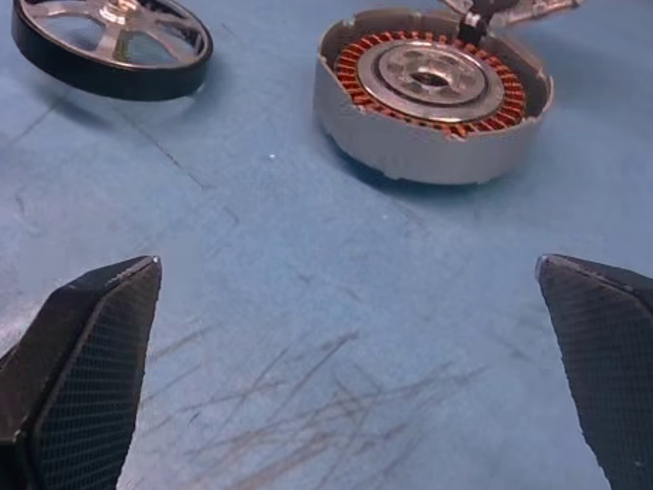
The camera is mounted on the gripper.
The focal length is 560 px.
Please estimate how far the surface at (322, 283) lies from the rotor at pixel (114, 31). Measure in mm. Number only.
162
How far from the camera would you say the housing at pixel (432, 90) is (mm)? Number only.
245
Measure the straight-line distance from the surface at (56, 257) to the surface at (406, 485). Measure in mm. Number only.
150
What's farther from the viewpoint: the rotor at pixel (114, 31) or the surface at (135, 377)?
rotor at pixel (114, 31)
